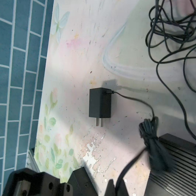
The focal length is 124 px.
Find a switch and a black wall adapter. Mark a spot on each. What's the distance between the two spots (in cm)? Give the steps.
Switch: pixel (189, 180), depth ≈ 12.1 cm
Black wall adapter: pixel (99, 102), depth ≈ 21.4 cm
Difference in the image plane ≈ 12.6 cm
Depth difference = 21.4 - 12.1 = 9.3 cm
Straight-line distance = √(difference in the image plane² + depth difference²) = √(12.6² + 9.3²) = 15.7 cm
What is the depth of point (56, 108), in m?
0.39
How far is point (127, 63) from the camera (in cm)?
20.4
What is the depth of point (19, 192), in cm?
10.7
